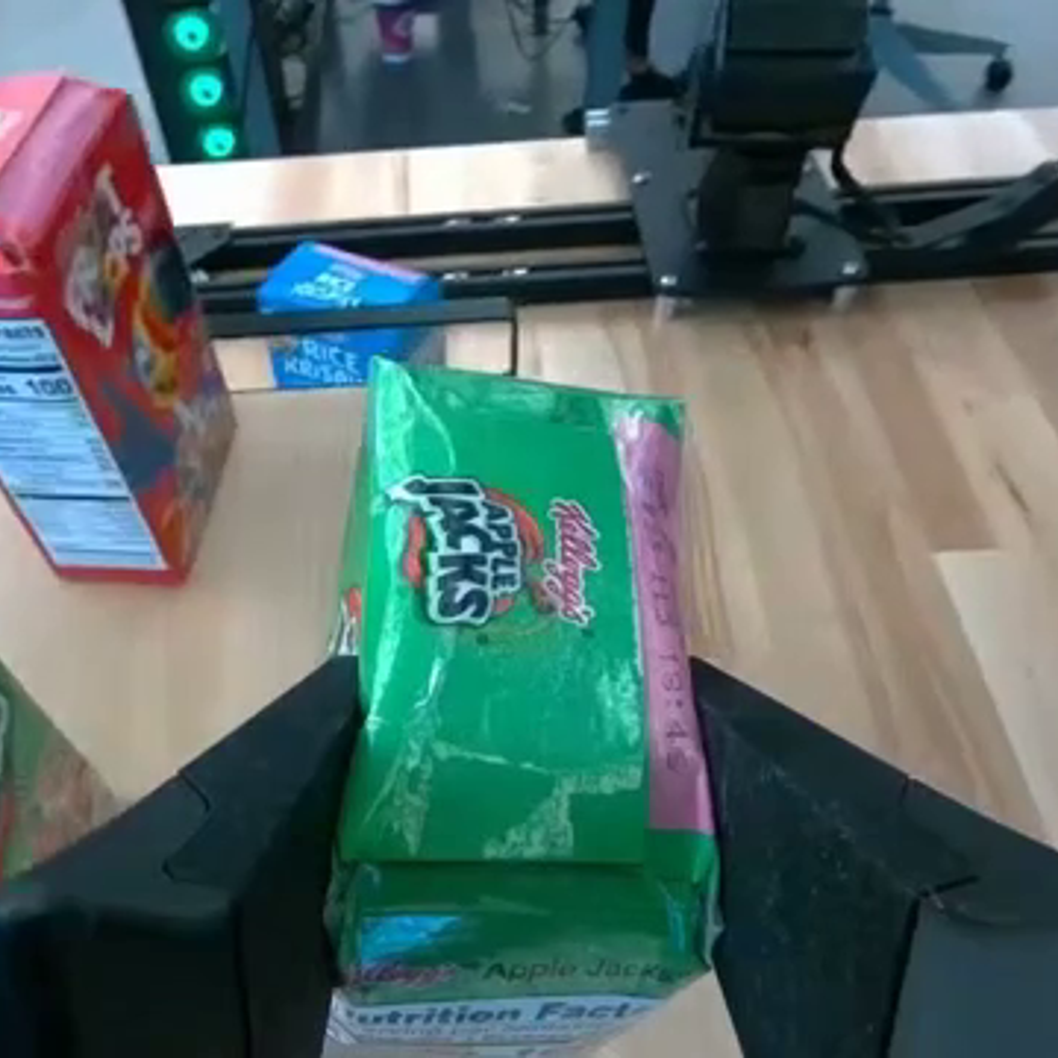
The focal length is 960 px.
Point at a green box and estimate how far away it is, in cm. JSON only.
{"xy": [506, 674], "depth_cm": 9.3}
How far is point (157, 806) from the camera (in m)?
0.069
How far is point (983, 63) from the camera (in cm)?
229.3
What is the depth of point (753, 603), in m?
0.451
